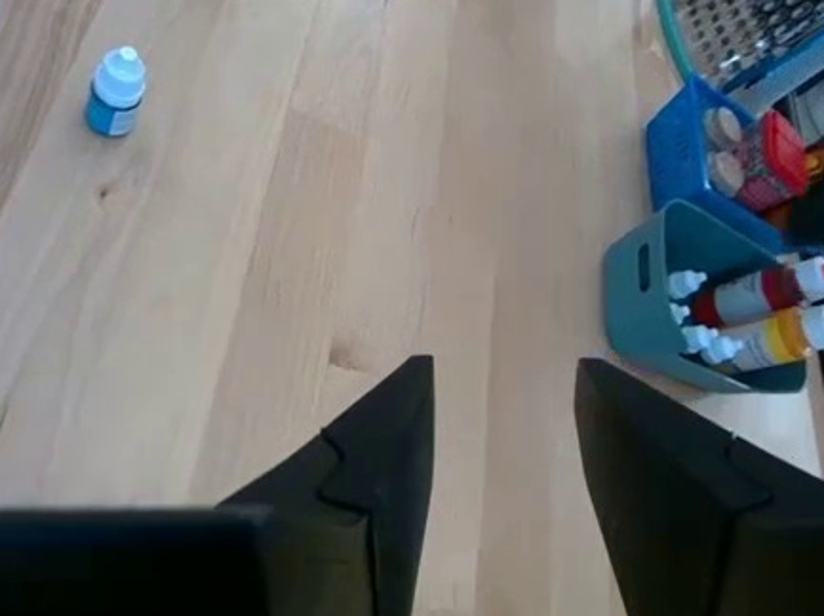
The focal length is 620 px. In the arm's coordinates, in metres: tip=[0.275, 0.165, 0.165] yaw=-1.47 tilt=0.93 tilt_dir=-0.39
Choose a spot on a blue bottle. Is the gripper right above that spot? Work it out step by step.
Blue bottle: at (117, 94)
Spot straight below the gripper: (234, 481)
Error right in the image ≈ -0.077 m
Error up in the image ≈ 0.136 m
Image right, in the arm's axes = (cos(yaw), sin(yaw)) = (cos(-1.47), sin(-1.47)) = (0.101, -0.995)
Image up, in the arm's axes = (-sin(yaw), cos(yaw)) = (0.995, 0.101)
Move = error right × image right + error up × image up = -0.077 × (0.101, -0.995) + 0.136 × (0.995, 0.101) = (0.128, 0.090) m
Goal = tip + move = (0.275, 0.165) + (0.128, 0.090) = (0.403, 0.255) m
Distance to move = √(0.128² + 0.090²) = 0.156 m
Lined up (within 0.02 m)? 0.156 ≥ 0.02, so no
